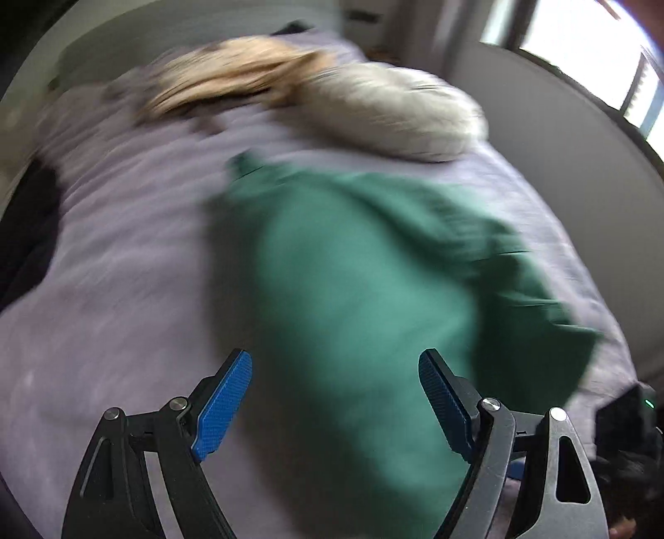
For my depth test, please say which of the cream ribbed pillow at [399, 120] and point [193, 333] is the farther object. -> the cream ribbed pillow at [399, 120]
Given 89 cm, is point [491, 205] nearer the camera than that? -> yes
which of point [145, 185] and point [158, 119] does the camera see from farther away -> point [158, 119]
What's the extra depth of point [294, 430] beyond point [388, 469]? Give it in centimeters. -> 5.4 cm
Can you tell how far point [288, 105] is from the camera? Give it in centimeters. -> 51.4 cm
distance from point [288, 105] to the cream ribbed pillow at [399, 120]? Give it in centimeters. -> 29.7 cm
